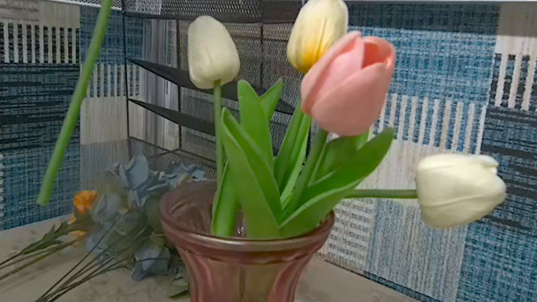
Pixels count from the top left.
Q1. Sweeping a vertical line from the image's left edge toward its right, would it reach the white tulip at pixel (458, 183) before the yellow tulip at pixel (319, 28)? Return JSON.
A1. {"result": "no"}

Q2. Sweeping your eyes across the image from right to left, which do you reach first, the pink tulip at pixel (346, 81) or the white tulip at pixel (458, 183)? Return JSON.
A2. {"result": "the white tulip"}

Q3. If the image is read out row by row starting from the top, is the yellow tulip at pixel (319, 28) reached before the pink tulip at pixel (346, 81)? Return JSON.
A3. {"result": "yes"}

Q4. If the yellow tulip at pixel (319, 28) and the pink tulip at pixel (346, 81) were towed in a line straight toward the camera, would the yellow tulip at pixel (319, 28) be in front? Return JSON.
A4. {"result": "no"}

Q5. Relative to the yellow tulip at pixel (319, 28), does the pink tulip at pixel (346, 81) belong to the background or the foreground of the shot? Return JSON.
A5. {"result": "the foreground"}

